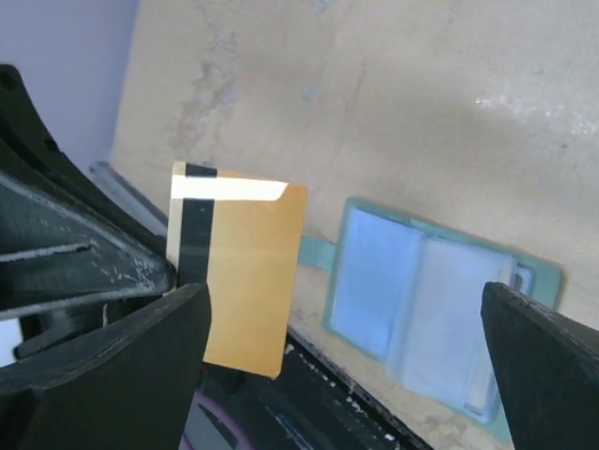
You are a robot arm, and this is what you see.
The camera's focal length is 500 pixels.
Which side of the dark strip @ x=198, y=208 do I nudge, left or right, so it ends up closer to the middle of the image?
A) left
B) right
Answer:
A
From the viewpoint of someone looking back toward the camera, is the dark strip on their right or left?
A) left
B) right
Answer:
B
